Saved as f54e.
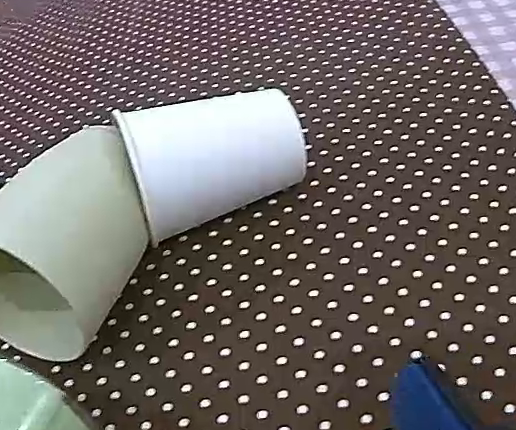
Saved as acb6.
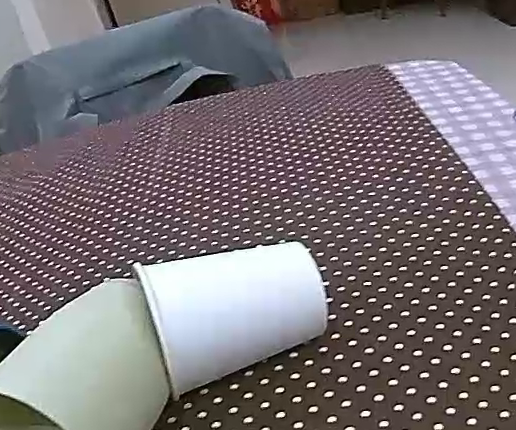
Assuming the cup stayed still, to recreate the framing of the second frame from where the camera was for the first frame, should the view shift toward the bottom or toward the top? toward the top
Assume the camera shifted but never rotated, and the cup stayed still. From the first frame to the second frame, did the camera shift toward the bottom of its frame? no
